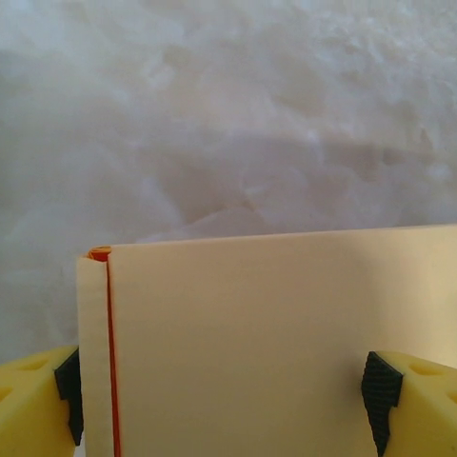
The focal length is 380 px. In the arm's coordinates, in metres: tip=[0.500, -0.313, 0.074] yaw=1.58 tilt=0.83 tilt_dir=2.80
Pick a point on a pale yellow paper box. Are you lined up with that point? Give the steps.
Pale yellow paper box: pixel (226, 347)
Spot straight below the gripper: (230, 368)
Error right in the picture ≈ -0.004 m
Error up in the picture ≈ 0.005 m
Picture right, in the arm's axes = (cos(yaw), sin(yaw)) = (cos(1.58), sin(1.58)) = (-0.009, 1.000)
Picture up, in the arm's axes = (-sin(yaw), cos(yaw)) = (-1.000, -0.009)
Move = error right × picture right + error up × picture up = -0.004 × (-0.009, 1.000) + 0.005 × (-1.000, -0.009) = (-0.005, -0.004) m
Goal = tip + move = (0.500, -0.313) + (-0.005, -0.004) = (0.495, -0.317) m
Distance to move = √((-0.005)² + (-0.004)²) = 0.006 m
Lined up (within 0.02 m)? 0.006 < 0.02, so yes
